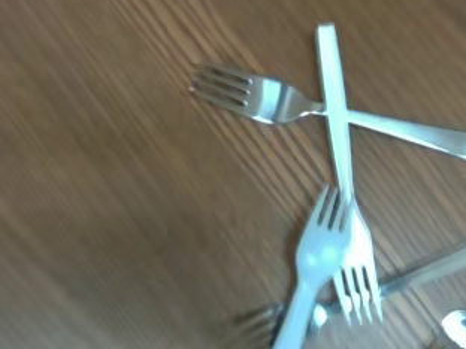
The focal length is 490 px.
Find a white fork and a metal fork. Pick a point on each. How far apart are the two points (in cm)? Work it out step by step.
White fork: at (354, 279), depth ≈ 28.5 cm
Metal fork: at (257, 96), depth ≈ 28.4 cm
Difference in the image plane ≈ 12.1 cm
Depth difference = 28.5 - 28.4 = 0.1 cm
Total distance = sqrt(difference in the image plane^2 + depth difference^2) = sqrt(12.1^2 + 0.1^2) = 12.1 cm
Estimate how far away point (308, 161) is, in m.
0.286
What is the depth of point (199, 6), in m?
0.284
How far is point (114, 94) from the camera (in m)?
0.280
